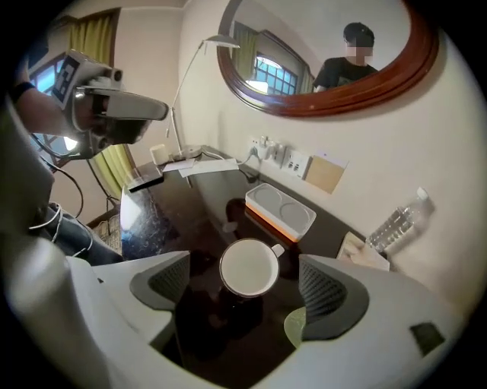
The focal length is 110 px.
How far does the camera sit from the dark table @ [190, 213] (metres)? Number only.

0.308

How far does the camera sit from the surface at [170, 189] (metres)? Number only.

0.385

How far does the camera sit from the surface at [272, 291] (metres)? Number only.

0.176

How far does the camera sit from the surface at [229, 197] (metres)? Number only.

0.368

How far does the camera sit from the surface at [318, 176] (metres)? Number only.

0.328

How far does the camera sit from the surface at [280, 134] (metres)? Number only.

0.364

I'd like the distance from the camera to the surface at [209, 252]. (Unit: metres) Number only.

0.229

Using depth, how far is the surface at [318, 176] from the dark table @ [190, 213] (metres)? Number only.

0.406

